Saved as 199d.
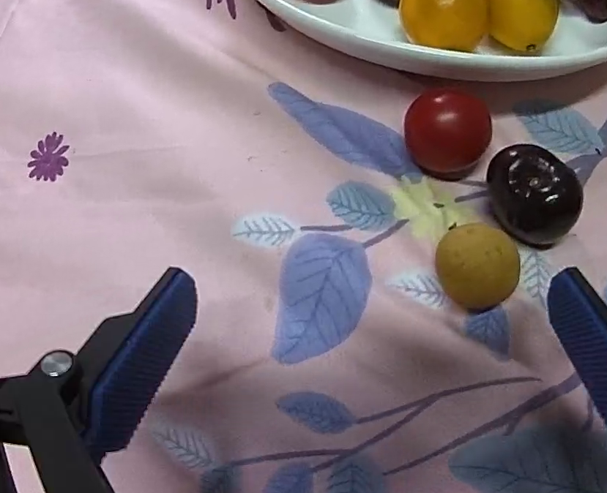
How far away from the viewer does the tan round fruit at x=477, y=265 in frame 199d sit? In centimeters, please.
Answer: Roughly 12.5 cm from the viewpoint.
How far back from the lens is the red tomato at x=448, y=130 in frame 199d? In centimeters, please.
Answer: Looks like 14.6 cm.
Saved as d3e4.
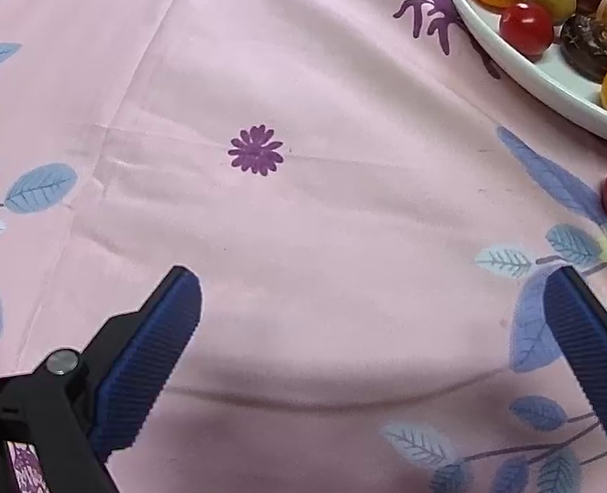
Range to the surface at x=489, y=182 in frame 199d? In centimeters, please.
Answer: The camera is 13.9 cm from the surface at x=489, y=182 in frame 199d.
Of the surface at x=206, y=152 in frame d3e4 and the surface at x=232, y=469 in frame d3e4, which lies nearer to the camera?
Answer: The surface at x=232, y=469 in frame d3e4 sits closer.
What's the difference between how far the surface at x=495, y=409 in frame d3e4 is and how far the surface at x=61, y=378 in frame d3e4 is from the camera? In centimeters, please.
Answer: That's about 6.7 cm.
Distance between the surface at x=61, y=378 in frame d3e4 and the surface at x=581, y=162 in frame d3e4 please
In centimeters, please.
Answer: I get 21.9 cm.
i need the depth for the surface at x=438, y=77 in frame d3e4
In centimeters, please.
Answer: The camera is 21.4 cm from the surface at x=438, y=77 in frame d3e4.
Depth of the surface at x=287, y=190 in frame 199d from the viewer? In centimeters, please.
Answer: Close to 16.6 cm.
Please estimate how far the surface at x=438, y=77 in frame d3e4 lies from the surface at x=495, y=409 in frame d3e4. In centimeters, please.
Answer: 16.4 cm
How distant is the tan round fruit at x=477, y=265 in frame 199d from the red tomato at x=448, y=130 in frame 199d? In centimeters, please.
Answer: It's about 5.1 cm.
